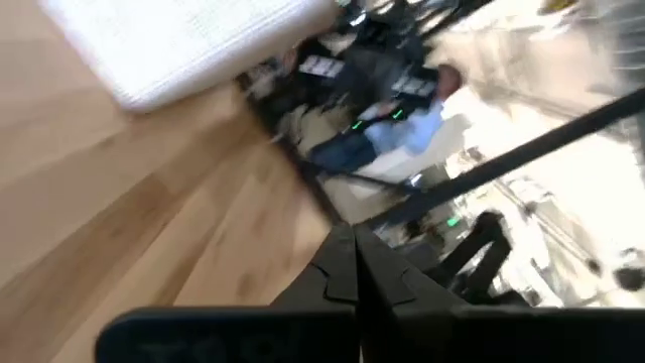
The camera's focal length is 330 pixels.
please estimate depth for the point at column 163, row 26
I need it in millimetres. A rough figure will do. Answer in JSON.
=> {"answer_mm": 283}
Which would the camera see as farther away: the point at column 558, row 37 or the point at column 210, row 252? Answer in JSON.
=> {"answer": "point at column 558, row 37"}
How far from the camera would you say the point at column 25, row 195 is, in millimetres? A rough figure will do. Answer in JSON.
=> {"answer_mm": 191}
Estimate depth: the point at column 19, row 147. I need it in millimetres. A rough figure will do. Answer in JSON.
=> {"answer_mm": 201}
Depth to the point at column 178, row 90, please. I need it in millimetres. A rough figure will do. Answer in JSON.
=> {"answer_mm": 320}
